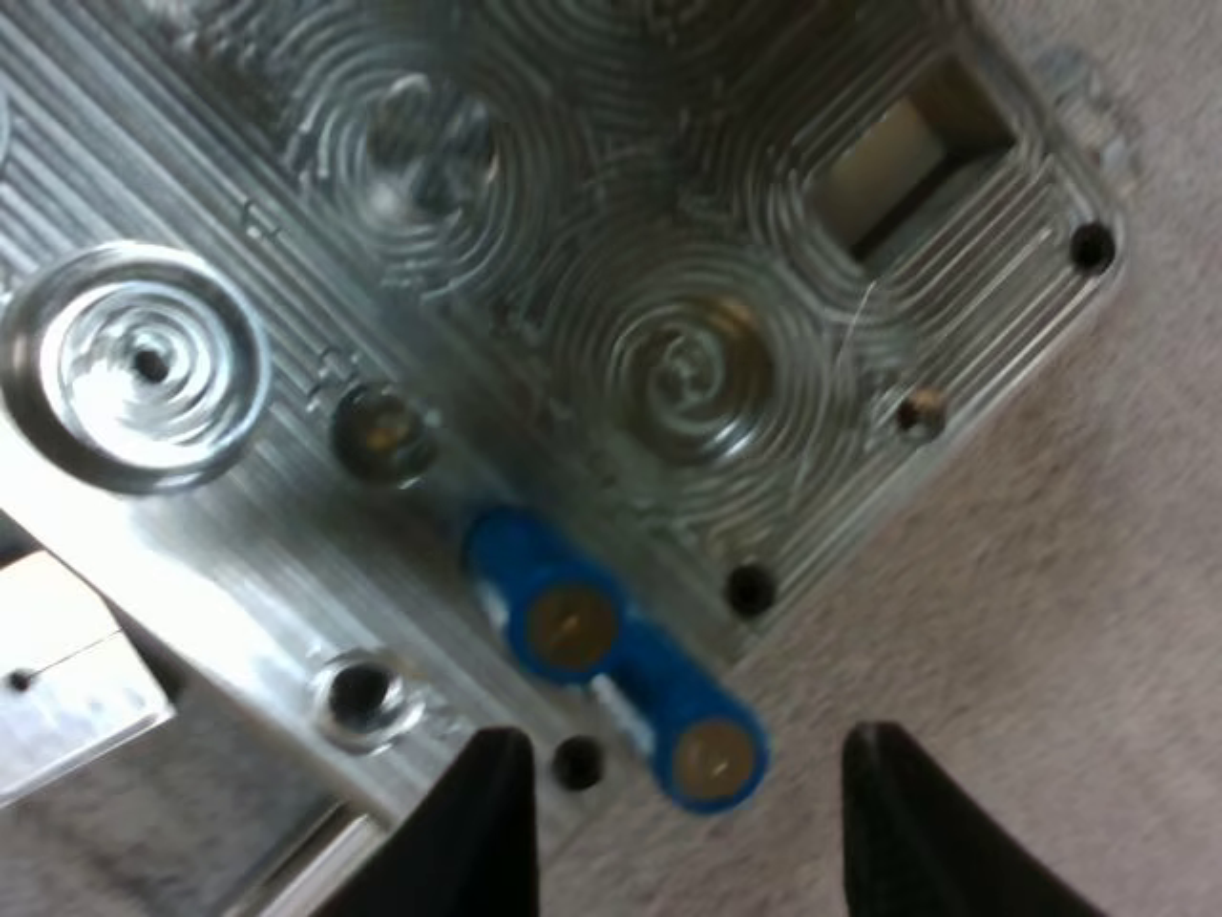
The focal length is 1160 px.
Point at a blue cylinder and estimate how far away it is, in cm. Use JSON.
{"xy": [558, 606], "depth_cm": 16.2}
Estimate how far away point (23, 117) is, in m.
0.174
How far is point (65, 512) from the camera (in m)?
0.186
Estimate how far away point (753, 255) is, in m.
0.207
